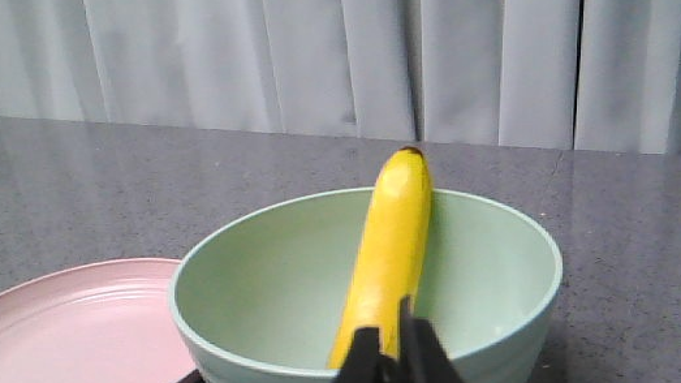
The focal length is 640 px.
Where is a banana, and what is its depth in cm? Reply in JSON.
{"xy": [393, 241], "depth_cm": 37.5}
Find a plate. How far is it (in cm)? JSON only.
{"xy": [78, 352], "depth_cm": 43.5}
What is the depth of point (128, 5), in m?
0.930
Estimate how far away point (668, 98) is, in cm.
72.0
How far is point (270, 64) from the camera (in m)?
0.880
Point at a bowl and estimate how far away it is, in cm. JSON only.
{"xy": [258, 291], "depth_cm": 39.2}
